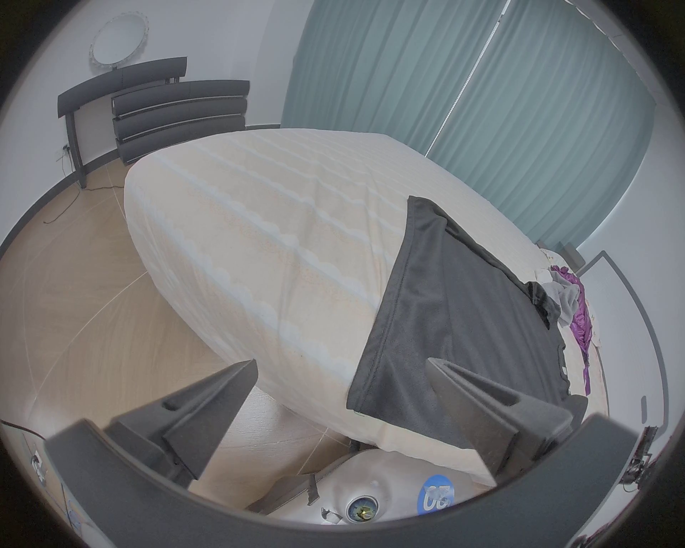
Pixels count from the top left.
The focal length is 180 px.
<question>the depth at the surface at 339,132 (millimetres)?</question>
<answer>about 687 mm</answer>
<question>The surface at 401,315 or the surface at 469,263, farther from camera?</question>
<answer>the surface at 469,263</answer>
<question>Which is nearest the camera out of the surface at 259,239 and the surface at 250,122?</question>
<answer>the surface at 259,239</answer>
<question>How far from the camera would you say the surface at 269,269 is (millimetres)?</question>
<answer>about 175 mm</answer>
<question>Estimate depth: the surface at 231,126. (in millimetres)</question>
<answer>about 1329 mm</answer>
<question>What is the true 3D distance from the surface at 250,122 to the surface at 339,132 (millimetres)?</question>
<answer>about 1763 mm</answer>
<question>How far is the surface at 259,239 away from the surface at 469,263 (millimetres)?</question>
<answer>about 355 mm</answer>
